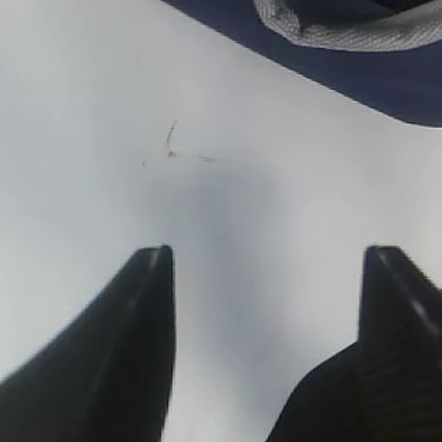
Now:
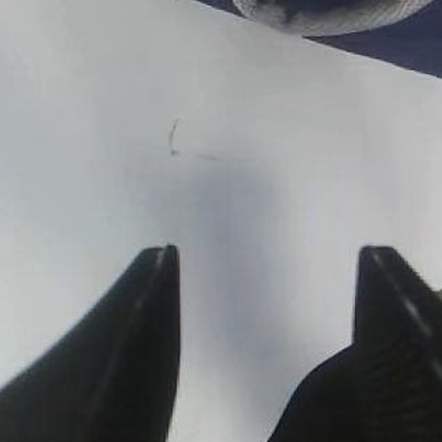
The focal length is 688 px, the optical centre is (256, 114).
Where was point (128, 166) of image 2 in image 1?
[125, 167]
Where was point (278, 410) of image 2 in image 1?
[275, 411]
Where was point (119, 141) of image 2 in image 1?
[117, 142]
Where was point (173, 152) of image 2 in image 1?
[170, 153]
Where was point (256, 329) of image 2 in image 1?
[253, 329]
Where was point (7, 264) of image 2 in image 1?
[5, 265]
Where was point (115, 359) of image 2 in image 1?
on the gripper
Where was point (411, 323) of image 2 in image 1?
on the gripper
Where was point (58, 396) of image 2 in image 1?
on the gripper
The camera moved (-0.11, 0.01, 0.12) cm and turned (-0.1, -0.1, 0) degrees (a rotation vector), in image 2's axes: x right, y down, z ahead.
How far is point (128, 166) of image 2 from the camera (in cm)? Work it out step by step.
Match in image 1: (125, 167)
Lens distortion: small
Without the rotation = (125, 167) rotated by (0.1, 0.1, 0) degrees = (126, 166)
Parallax in x = 126 - 128 = -2 px, too small to triangulate
Estimated depth ≈ 38.8 cm
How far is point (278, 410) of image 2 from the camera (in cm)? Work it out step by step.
Match in image 1: (275, 411)
Lens distortion: small
Without the rotation = (275, 411) rotated by (0.1, 0.1, 0) degrees = (276, 410)
Parallax in x = 276 - 278 = -2 px, too small to triangulate
Estimated depth ≈ 39.7 cm
